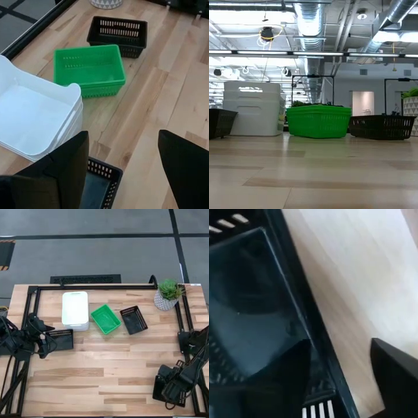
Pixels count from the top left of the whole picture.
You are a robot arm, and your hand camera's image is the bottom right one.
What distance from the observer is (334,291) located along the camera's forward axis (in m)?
0.123

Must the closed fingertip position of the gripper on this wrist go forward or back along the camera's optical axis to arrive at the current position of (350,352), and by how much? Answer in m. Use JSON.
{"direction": "forward", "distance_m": 0.035}

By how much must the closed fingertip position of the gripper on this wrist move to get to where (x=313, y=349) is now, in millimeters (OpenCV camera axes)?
(-16, 7, 25)

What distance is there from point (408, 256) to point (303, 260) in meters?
0.066

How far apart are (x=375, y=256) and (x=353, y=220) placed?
0.025m

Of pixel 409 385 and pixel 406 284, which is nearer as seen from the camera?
pixel 409 385

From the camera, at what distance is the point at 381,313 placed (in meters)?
0.131

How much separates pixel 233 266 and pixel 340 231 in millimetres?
65

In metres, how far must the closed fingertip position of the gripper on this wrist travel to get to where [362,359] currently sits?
0.047

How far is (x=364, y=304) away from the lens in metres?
0.127

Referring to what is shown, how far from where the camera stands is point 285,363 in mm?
73

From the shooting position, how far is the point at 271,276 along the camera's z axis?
11.4 centimetres

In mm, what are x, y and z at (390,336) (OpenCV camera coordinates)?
(58, 17, 139)

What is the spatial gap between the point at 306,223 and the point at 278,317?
5.9 centimetres

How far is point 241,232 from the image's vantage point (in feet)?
0.342

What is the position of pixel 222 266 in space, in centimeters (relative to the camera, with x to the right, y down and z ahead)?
(-5.3, -2.7, 11.1)

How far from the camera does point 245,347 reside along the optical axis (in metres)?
0.131

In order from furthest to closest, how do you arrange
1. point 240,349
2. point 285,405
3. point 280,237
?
point 240,349 > point 280,237 > point 285,405

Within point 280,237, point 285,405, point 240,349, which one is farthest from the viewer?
point 240,349

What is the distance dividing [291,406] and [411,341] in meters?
0.113

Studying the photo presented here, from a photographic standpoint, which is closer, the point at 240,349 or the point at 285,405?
the point at 285,405

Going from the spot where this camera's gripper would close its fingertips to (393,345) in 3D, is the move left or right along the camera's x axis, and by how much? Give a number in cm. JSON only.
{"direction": "right", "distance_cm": 4.6}

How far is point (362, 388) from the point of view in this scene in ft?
0.524

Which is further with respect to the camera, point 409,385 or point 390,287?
point 390,287

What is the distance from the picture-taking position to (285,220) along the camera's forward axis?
0.345 feet

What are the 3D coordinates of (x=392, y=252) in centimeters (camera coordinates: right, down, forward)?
(4.9, -3.8, 11.4)

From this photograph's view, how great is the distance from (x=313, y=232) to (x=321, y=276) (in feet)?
0.086
